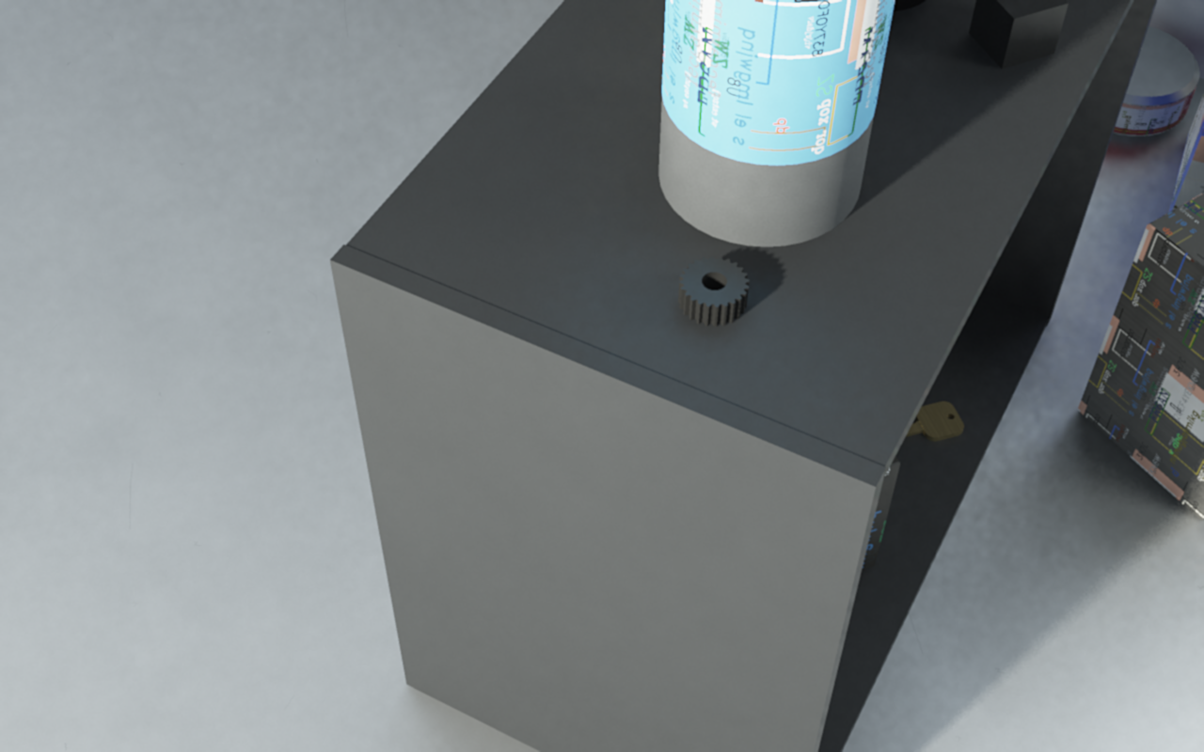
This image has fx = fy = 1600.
Query: How far is the gear near (713, 290) away from the key near (937, 422)?
a) 15 inches b) 54 inches c) 29 inches d) 8 inches
Result: a
Query: Compute the depth of the surface at (1066, 595) in camera coordinates.
a) 20 inches b) 33 inches c) 12 inches
Result: b
Query: How far back from the lens is the gear near (713, 290)?
a) 22 inches b) 43 inches
Result: a
Query: Depth to the key near (937, 422), please.
a) 6 inches b) 36 inches c) 10 inches d) 19 inches
Result: b
Query: From where the camera stands, is the surface at (953, 452) or the surface at (796, 695) closer?
a) the surface at (796, 695) b) the surface at (953, 452)
Result: a
Query: How much distance lies between the surface at (446, 435) and the surface at (796, 695), point to point?
a) 2 inches b) 4 inches c) 7 inches d) 12 inches
Result: c
Query: Which is more close to camera, the surface at (539, 177) or the surface at (826, 733)?
a) the surface at (826, 733) b) the surface at (539, 177)
Result: b
Query: the depth at the surface at (446, 435)?
a) 10 inches b) 16 inches c) 24 inches d) 7 inches
Result: c
